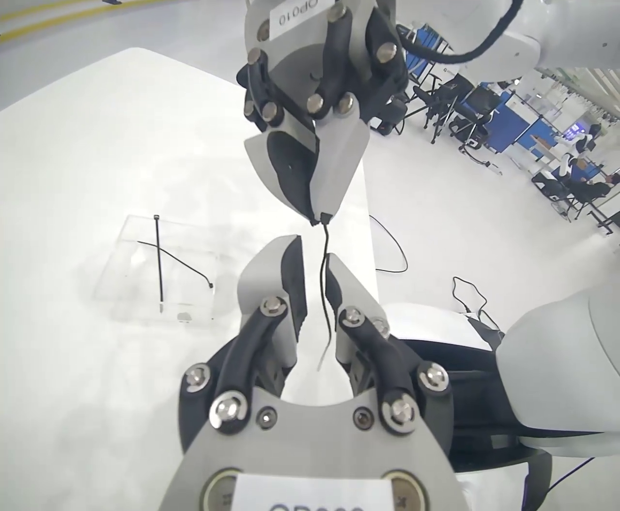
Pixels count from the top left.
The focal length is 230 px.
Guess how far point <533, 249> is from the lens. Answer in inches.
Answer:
89.9 inches.
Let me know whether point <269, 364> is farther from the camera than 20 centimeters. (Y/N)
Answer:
N.
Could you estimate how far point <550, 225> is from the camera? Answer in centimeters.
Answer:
293.2 centimeters.
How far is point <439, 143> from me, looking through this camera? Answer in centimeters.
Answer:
296.9 centimeters.
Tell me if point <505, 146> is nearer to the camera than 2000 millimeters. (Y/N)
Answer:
N.
